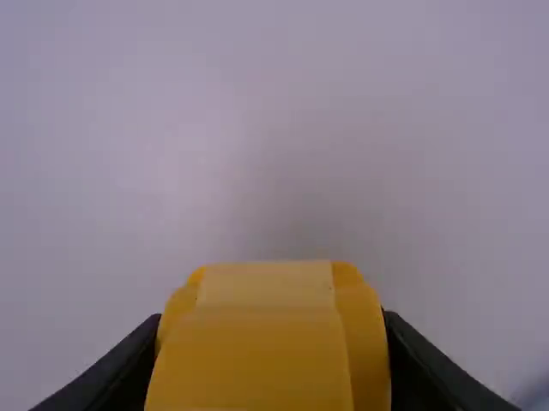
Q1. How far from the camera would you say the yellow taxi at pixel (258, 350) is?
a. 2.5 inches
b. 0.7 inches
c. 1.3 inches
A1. a

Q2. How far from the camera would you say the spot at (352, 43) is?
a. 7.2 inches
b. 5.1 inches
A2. a

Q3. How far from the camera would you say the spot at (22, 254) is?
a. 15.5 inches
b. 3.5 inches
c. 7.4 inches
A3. c

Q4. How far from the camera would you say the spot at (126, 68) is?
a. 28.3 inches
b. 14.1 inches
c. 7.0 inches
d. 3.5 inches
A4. c

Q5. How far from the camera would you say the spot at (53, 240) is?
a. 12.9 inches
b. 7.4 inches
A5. b

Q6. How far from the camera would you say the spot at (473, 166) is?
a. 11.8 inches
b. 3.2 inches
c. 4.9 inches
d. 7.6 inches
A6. d

